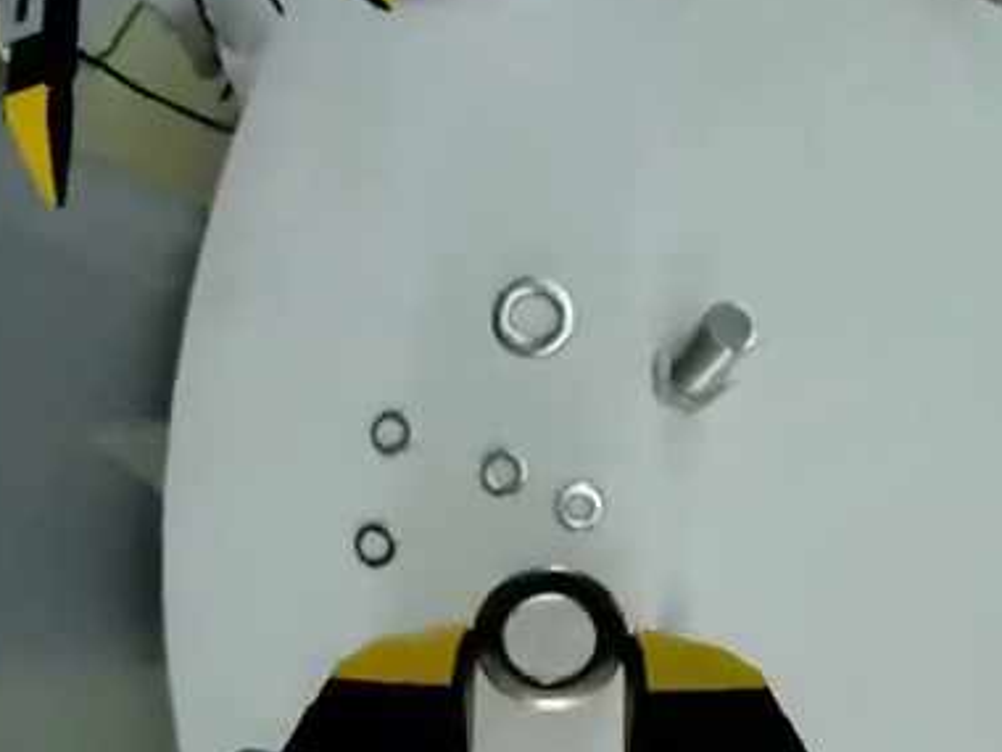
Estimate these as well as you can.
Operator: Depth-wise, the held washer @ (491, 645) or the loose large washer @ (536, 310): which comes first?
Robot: That would be the held washer.
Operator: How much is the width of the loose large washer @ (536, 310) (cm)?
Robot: Just about 3.5 cm.
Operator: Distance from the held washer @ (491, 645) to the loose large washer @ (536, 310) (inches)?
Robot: Roughly 6.0 in.
